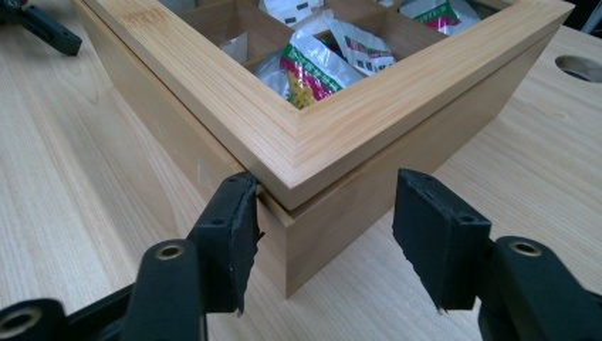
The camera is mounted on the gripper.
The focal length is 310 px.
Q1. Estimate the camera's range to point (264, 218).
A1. Depth: 3.7 inches.

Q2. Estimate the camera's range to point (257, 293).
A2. Depth: 6.1 inches.

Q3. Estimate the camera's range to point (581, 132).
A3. Depth: 9.7 inches.

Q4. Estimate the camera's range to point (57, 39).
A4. Depth: 10.5 inches.

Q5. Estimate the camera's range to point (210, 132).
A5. Depth: 4.2 inches.

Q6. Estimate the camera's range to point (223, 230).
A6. Depth: 2.7 inches.

